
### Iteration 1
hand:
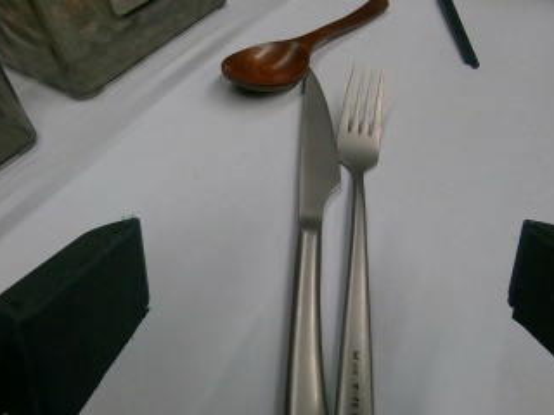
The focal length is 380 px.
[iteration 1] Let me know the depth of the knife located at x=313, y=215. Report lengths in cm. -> 17.1 centimeters

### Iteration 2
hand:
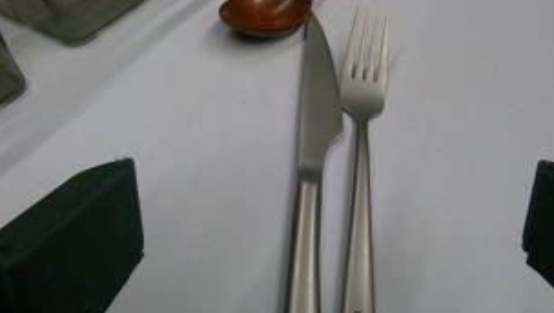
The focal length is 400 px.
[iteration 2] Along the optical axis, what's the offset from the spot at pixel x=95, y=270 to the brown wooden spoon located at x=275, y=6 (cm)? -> 15.0 centimeters
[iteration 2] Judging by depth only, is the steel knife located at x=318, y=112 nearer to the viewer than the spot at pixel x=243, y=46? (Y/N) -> Y

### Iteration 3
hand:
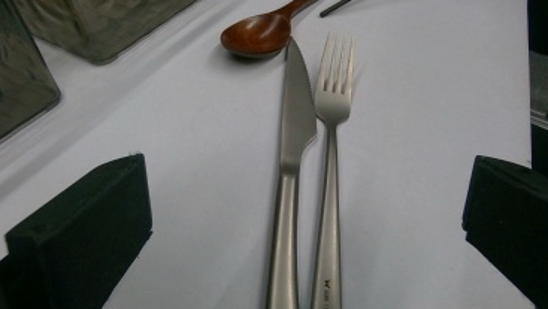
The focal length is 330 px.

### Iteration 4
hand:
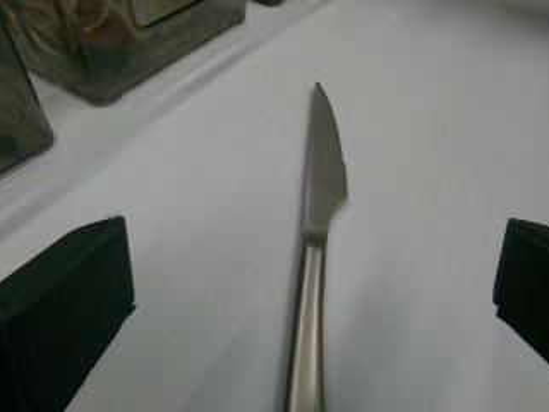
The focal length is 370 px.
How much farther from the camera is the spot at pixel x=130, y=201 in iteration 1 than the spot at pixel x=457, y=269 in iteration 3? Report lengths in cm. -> 2.8 centimeters
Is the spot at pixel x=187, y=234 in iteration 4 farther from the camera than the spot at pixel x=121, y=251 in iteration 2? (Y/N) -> Y
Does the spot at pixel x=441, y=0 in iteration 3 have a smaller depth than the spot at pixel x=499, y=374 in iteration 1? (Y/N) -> N
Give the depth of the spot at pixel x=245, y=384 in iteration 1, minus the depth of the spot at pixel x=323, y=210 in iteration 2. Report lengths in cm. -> -3.0 centimeters
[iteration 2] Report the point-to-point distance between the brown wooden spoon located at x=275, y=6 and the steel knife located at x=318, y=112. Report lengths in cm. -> 7.6 centimeters
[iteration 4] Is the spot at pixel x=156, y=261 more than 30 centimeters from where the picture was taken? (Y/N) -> N
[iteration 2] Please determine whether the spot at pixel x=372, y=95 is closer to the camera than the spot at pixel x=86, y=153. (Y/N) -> N
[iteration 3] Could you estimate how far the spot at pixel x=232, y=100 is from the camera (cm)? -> 20.4 centimeters
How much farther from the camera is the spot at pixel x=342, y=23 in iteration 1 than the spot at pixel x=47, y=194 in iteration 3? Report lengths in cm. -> 12.2 centimeters
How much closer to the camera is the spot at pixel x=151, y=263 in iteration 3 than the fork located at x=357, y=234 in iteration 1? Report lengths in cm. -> 2.8 centimeters
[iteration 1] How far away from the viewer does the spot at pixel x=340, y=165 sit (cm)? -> 19.4 centimeters
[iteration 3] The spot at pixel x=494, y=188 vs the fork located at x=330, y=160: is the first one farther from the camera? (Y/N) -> N
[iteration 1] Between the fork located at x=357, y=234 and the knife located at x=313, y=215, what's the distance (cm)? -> 2.1 centimeters
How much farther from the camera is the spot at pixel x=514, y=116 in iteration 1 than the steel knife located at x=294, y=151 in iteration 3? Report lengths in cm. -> 5.7 centimeters
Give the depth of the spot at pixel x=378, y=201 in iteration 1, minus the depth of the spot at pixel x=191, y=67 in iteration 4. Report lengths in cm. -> -6.3 centimeters
